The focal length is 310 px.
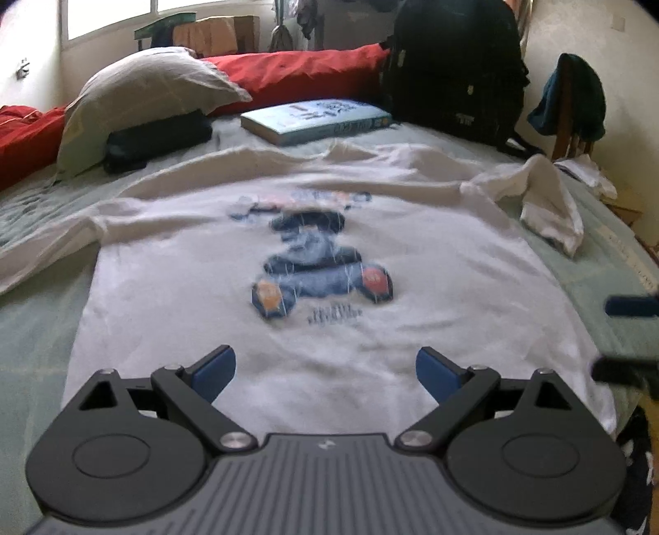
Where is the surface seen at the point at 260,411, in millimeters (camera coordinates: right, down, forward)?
(-35, 71, 150)

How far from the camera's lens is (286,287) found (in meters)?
0.219

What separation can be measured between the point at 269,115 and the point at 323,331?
50.7cm

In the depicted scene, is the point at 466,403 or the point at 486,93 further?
the point at 486,93

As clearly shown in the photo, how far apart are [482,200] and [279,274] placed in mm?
236

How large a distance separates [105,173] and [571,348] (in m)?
0.671

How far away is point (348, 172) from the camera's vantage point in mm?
359

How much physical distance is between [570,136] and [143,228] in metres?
1.459

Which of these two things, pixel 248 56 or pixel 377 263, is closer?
pixel 377 263

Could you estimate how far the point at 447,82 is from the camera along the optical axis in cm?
54.3

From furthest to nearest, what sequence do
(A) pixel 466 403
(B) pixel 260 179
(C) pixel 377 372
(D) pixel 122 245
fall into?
1. (B) pixel 260 179
2. (D) pixel 122 245
3. (C) pixel 377 372
4. (A) pixel 466 403

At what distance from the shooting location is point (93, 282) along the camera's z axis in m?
0.206

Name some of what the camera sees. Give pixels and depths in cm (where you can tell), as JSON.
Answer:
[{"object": "white printed T-shirt", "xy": [288, 329], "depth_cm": 19.2}, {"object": "book", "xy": [317, 119], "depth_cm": 51.0}, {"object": "pale green bed", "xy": [37, 350]}]

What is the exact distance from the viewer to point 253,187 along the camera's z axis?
331 millimetres

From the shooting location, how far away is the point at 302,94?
0.663 m

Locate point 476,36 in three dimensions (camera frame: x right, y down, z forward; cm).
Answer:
(33.1, -53.3, 45.5)

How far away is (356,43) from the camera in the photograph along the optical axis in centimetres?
143.3

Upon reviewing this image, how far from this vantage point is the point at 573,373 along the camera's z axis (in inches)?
6.61
